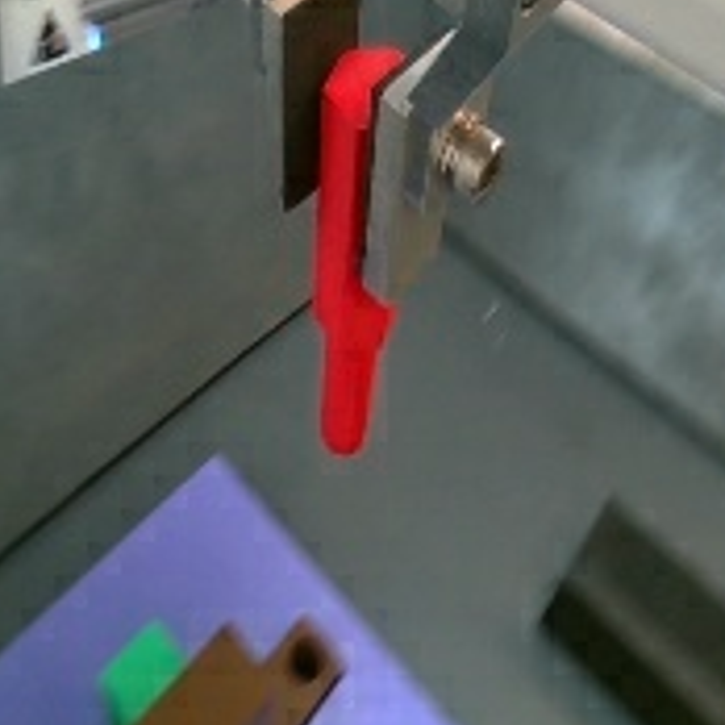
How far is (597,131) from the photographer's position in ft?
2.123

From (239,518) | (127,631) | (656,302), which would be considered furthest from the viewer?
(656,302)

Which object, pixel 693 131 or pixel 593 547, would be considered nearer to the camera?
pixel 593 547

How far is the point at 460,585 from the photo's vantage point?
1.530ft

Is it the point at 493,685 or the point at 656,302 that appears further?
the point at 656,302

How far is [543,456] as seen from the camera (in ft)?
1.797

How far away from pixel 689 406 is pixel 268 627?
1.376 feet

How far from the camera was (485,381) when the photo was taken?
58.4cm

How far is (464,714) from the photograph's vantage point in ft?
1.365

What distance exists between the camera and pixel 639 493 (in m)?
0.546

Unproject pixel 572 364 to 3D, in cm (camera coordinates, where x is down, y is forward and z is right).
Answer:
(0.1, 61.9, 19.3)

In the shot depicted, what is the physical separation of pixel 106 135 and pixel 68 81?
37mm

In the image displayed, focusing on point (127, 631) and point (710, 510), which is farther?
point (710, 510)

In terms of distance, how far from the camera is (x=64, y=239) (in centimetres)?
43.7

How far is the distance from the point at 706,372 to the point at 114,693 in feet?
1.729

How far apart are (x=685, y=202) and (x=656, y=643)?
30.9cm

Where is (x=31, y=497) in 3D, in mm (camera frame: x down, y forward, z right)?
(68, 417, -220)

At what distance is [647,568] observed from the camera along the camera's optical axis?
47.4cm

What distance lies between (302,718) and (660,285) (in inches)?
17.89

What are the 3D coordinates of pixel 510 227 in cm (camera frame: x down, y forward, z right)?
(-10.2, 66.7, 14.7)

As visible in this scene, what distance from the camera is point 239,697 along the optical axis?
0.850 ft

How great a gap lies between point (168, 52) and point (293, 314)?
0.640 ft

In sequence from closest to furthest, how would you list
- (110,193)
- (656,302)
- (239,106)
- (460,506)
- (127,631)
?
(127,631) < (110,193) < (460,506) < (239,106) < (656,302)
